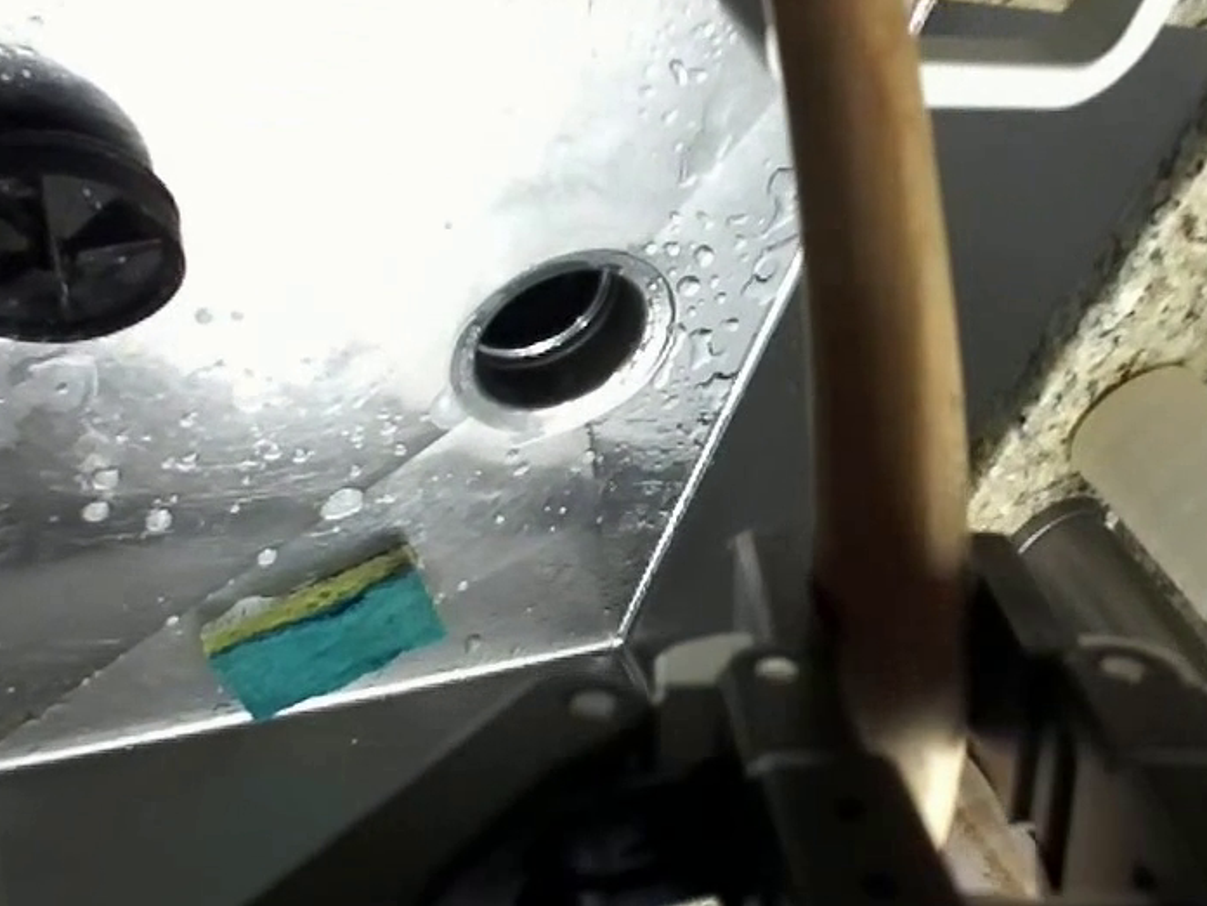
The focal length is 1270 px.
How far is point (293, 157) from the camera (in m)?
0.467
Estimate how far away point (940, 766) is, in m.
0.151
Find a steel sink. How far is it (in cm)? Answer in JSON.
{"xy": [318, 131], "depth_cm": 46.4}
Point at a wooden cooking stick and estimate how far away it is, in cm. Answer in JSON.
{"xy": [874, 252], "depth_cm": 15.0}
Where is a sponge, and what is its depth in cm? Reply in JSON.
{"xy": [328, 634], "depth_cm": 66.2}
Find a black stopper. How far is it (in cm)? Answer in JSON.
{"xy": [49, 223], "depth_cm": 41.4}
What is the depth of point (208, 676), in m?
0.674
